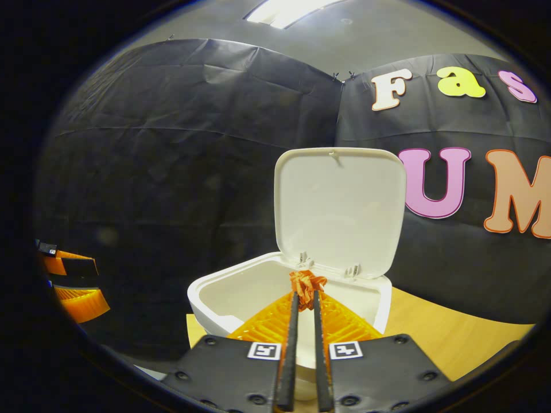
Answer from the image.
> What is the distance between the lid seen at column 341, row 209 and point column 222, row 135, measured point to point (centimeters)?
88.0 cm
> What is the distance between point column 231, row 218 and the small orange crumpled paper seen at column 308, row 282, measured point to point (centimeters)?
88.3 cm
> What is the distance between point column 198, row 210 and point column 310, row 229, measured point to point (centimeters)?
76.8 cm
